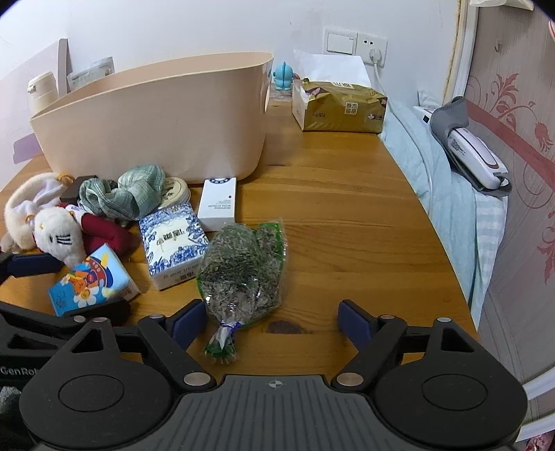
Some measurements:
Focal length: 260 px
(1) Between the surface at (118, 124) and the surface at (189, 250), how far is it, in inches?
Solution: 5.5
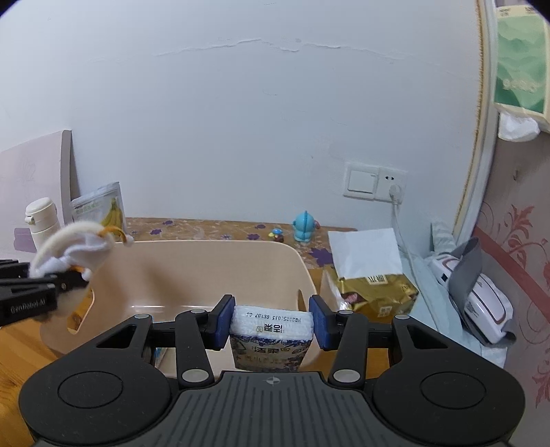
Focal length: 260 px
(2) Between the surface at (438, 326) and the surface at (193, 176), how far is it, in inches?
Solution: 24.9
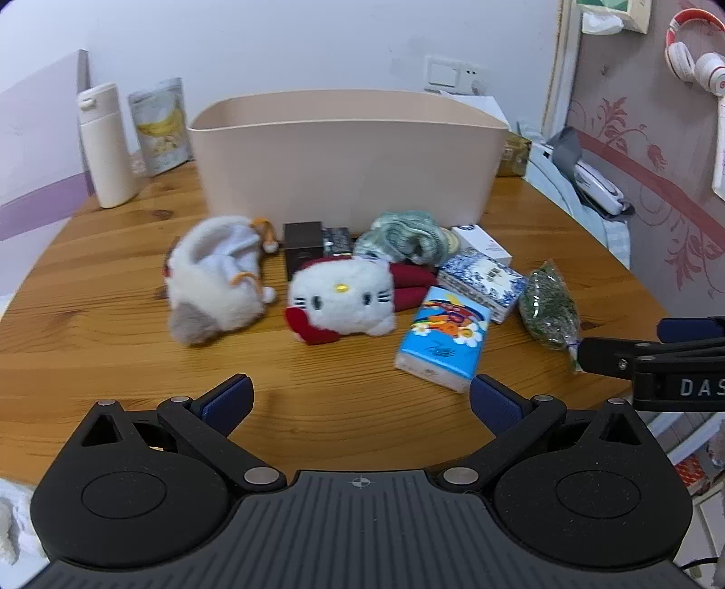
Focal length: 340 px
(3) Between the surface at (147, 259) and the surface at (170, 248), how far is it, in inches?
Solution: 1.0
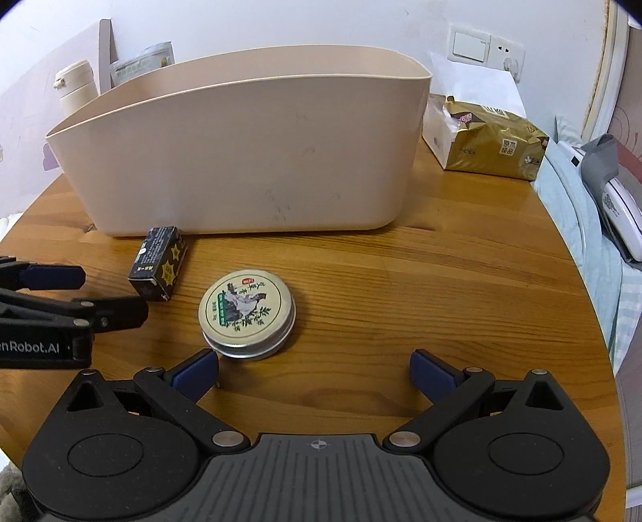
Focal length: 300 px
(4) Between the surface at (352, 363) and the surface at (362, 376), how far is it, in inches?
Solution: 0.4
